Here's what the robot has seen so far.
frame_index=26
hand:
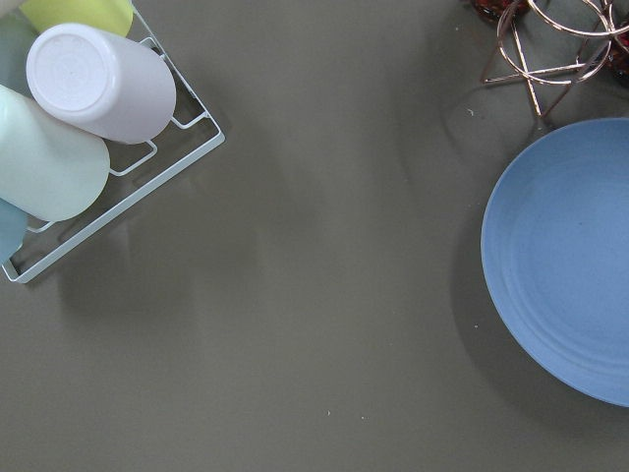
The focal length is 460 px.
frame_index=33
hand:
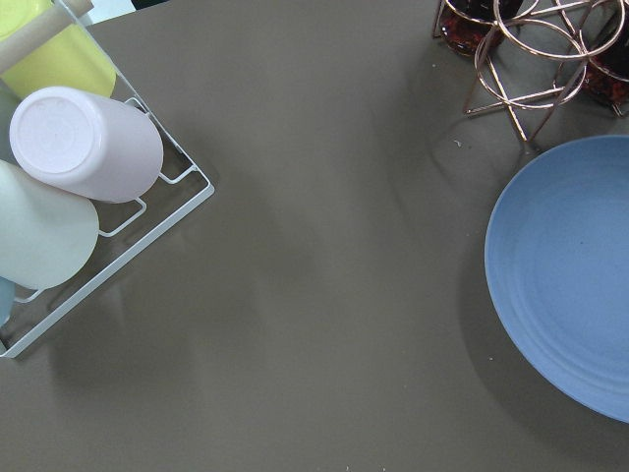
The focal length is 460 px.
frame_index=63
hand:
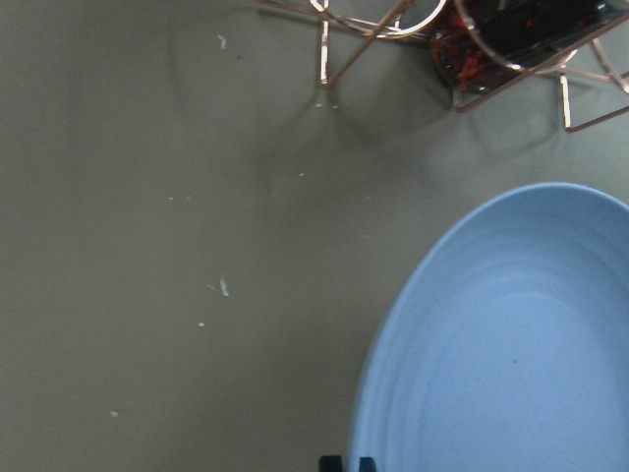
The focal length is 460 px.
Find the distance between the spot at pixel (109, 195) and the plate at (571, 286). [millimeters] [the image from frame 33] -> About 358mm.
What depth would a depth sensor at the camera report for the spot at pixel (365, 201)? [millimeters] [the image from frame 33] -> About 405mm.
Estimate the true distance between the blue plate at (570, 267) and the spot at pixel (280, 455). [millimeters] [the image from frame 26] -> About 280mm.
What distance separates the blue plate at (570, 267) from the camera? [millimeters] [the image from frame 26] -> About 375mm.
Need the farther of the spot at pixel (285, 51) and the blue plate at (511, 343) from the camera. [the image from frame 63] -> The spot at pixel (285, 51).
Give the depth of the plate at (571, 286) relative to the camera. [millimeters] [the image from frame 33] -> About 367mm.
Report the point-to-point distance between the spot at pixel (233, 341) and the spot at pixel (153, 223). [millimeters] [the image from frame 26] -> About 130mm.
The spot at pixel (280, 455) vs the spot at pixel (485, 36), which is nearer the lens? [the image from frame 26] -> The spot at pixel (280, 455).
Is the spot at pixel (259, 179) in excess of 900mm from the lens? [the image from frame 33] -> No.
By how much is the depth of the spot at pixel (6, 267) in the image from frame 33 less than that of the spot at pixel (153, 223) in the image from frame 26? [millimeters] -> 130mm.
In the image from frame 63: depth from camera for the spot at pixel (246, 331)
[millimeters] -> About 229mm.
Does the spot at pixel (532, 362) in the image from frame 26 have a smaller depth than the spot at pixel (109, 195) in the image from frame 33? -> No.
